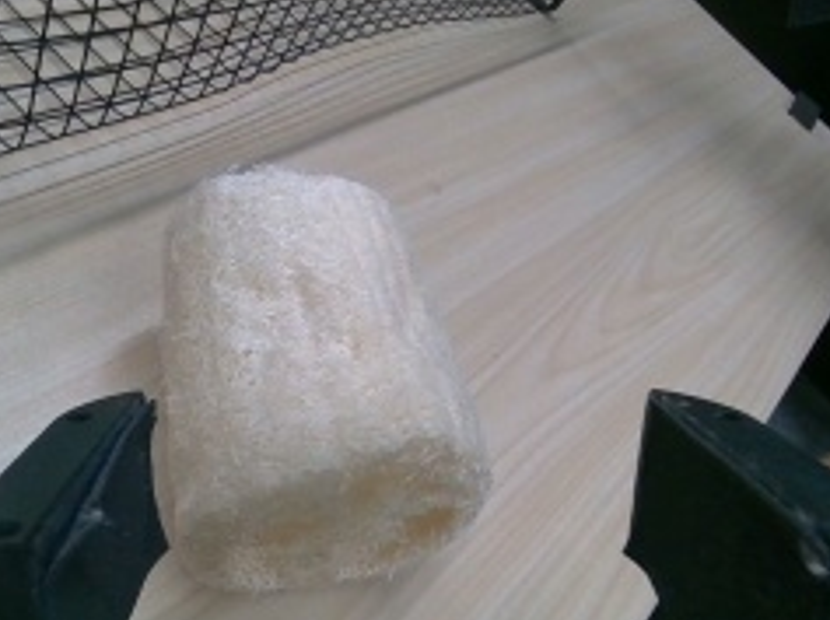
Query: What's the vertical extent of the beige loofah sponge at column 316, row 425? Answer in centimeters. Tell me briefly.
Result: I'd say 6.6 cm.
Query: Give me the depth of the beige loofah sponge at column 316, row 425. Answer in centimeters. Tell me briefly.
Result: Estimated at 12.9 cm.
